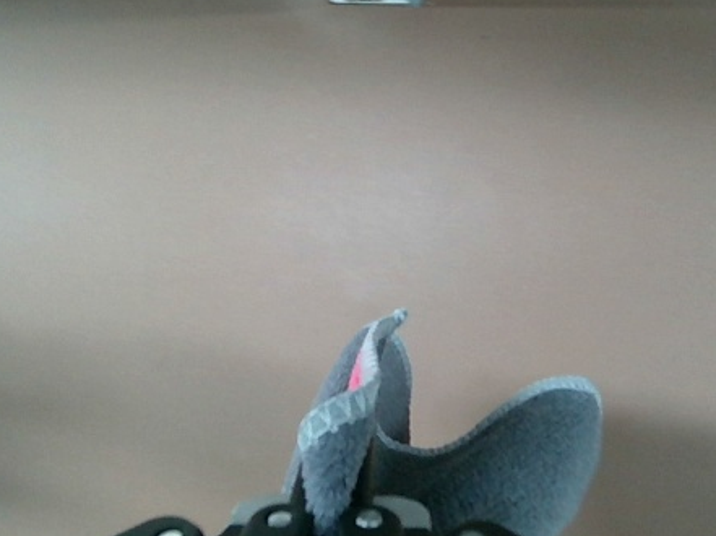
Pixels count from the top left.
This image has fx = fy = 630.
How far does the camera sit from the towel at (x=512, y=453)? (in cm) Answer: 16.7
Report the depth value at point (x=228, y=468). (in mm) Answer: 561
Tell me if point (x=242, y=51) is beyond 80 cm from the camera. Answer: no
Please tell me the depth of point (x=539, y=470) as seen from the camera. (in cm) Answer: 16.8
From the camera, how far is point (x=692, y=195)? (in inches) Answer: 18.0
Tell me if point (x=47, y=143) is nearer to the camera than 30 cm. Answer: no
